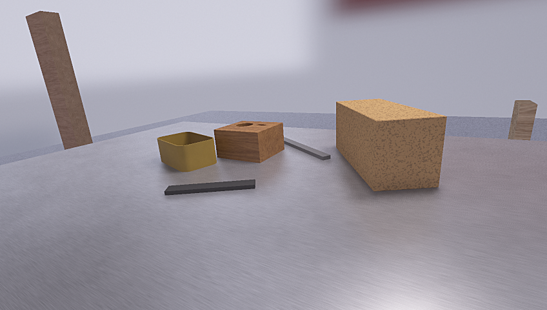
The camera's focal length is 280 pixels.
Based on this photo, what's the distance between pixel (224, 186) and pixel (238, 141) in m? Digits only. 0.14
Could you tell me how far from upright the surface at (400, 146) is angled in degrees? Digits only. 0
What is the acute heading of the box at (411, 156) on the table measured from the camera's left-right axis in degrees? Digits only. 89
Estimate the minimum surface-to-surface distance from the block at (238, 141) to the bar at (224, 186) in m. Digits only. 0.09
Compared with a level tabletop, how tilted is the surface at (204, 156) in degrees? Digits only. 90
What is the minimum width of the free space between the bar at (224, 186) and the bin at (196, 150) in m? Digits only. 0.07
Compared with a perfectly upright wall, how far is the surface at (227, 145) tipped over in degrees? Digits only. 0
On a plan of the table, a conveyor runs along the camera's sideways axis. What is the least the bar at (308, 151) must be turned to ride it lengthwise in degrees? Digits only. 64
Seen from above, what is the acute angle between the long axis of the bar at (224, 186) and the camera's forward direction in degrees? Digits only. 89
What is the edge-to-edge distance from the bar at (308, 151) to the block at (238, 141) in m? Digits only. 0.02
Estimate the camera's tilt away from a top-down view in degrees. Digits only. 73
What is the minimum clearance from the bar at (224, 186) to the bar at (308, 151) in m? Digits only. 0.14
